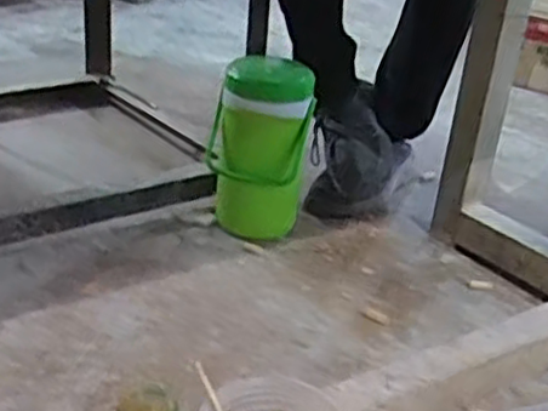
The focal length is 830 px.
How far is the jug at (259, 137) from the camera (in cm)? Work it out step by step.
Endpoints: (272, 57), (243, 240)
True size: about 26.4 cm
Apparent size = sqrt((272 - 243)^2 + (240 - 57)^2) = 185 px
Depth = focal length * true size / apparent size = 830 * 26.4 / 185 = 118.4 cm
